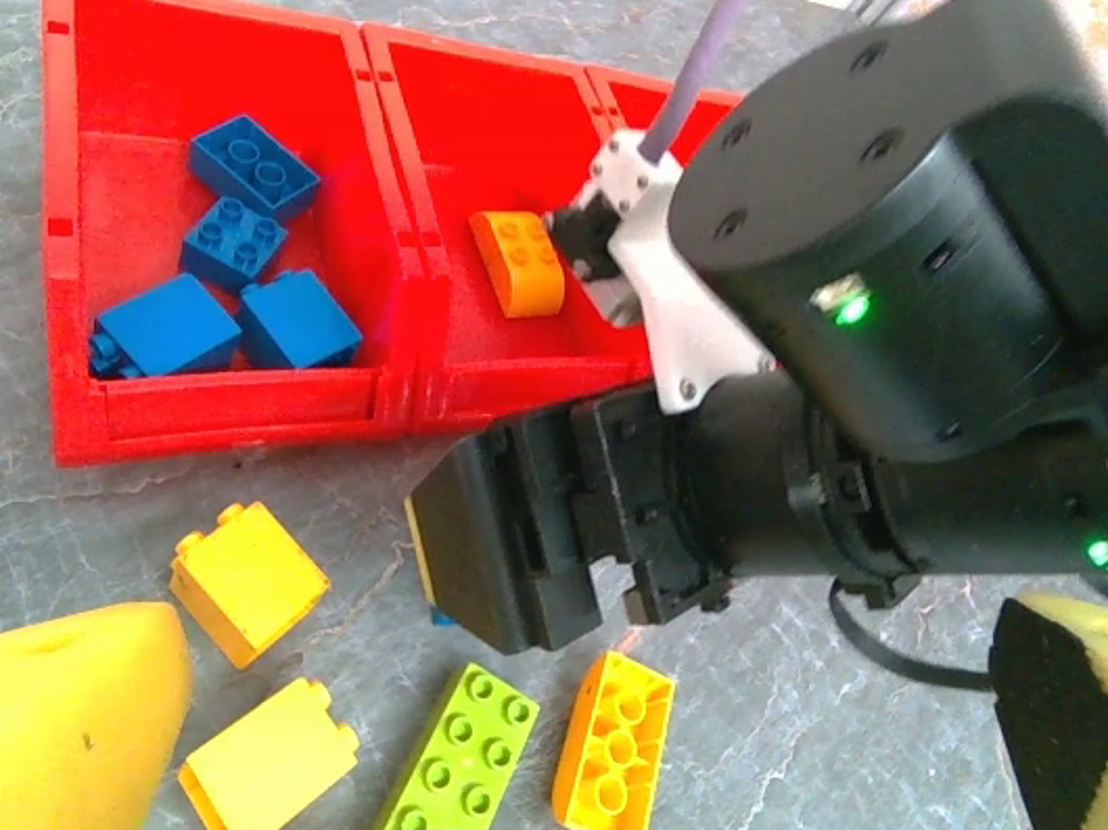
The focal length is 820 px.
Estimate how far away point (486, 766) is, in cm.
28.1
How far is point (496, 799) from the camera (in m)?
0.276
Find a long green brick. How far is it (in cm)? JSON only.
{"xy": [458, 753], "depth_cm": 27.9}
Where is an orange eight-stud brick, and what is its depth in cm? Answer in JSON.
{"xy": [615, 736], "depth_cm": 30.8}
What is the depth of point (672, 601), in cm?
21.1
